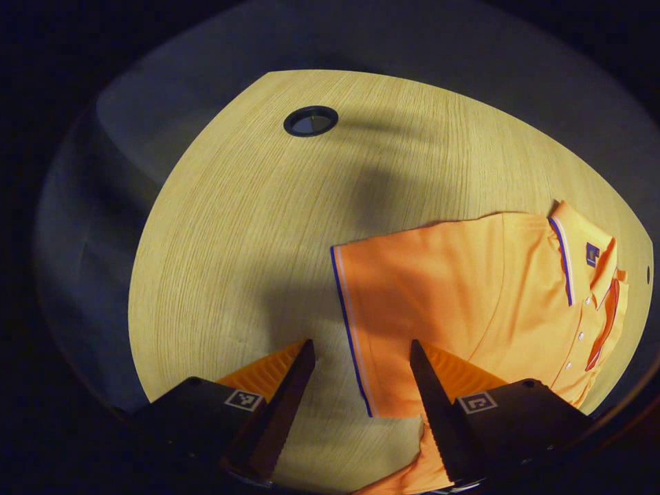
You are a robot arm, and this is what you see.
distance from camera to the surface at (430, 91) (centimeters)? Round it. 18 centimeters
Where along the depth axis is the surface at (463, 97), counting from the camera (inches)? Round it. 7 inches
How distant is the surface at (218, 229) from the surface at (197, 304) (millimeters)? 73 millimeters
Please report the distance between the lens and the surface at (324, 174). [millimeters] 166 millimeters
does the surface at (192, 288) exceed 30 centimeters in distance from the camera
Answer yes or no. No
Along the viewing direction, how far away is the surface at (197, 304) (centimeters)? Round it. 16 centimeters
